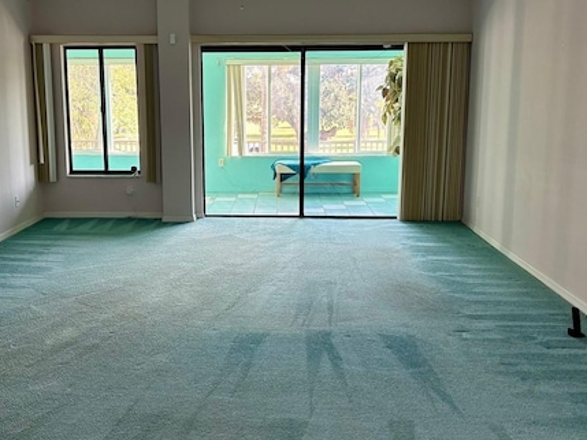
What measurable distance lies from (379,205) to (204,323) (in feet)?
16.1

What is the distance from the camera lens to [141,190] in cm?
693

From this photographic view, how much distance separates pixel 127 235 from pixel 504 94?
395cm

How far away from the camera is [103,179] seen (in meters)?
6.86

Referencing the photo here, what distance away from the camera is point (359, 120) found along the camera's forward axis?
936 cm

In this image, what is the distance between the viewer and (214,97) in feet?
29.9

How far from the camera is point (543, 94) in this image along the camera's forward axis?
4.70 meters

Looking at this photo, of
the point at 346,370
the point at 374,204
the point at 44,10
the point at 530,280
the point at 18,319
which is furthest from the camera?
the point at 374,204

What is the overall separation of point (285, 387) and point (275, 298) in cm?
130

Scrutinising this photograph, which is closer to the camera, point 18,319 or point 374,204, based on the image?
point 18,319

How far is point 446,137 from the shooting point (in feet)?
22.2

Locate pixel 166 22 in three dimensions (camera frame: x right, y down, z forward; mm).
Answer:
(-1403, -2180, 6356)

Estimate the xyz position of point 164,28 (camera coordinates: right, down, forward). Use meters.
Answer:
(-1.42, -2.12, 6.37)

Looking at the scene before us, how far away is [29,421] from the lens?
258cm

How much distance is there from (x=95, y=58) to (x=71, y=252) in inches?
102

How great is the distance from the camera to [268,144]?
9.26 m

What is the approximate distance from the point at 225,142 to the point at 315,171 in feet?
4.95

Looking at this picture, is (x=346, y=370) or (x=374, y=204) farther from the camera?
(x=374, y=204)

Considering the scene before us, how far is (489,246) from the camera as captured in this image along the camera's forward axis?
5.77 metres

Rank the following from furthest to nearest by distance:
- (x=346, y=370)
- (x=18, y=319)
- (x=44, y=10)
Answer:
(x=44, y=10) > (x=18, y=319) > (x=346, y=370)

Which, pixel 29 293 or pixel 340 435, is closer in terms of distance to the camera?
pixel 340 435

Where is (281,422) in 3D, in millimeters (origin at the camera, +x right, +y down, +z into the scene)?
(-57, 888, 2623)

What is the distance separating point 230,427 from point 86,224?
4519 mm
